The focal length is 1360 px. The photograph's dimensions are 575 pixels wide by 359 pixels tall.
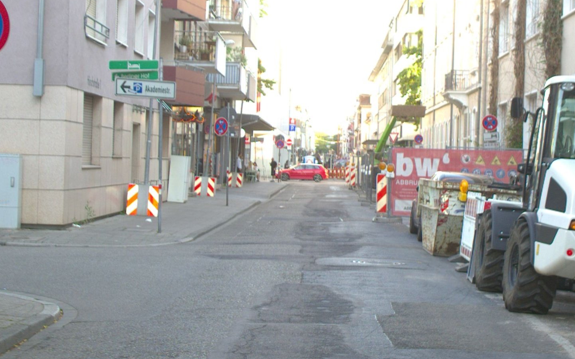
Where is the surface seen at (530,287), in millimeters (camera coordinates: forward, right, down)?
(14073, 2504, 1106)

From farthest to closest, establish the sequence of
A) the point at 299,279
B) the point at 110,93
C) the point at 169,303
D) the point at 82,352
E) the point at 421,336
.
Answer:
the point at 110,93, the point at 299,279, the point at 169,303, the point at 421,336, the point at 82,352

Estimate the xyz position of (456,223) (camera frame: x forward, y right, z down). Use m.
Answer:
(21.94, 2.72, 0.70)

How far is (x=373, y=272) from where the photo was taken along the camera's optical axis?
20473 millimetres

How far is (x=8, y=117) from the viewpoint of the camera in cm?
2640

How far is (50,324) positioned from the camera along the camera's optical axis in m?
13.6

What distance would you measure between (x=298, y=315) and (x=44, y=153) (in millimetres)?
12690

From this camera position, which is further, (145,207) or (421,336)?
(145,207)

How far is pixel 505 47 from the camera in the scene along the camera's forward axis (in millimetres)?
53324

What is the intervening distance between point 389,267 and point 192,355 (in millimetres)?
10396

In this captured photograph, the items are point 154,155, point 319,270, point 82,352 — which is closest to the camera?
point 82,352

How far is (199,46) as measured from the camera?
150 feet

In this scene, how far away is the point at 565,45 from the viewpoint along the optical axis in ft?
127

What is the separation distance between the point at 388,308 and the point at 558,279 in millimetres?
2705

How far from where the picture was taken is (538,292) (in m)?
14.0

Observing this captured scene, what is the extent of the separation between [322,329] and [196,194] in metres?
30.0

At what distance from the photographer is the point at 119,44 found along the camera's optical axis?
3086 centimetres

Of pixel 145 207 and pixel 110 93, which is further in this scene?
pixel 145 207

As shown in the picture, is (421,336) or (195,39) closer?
(421,336)

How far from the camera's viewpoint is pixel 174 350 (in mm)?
11876

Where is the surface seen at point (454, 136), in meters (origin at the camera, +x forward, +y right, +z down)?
(75.81, 9.26, -2.38)

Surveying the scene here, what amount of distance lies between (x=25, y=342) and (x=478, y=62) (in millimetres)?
54657

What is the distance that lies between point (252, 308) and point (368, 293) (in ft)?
7.73
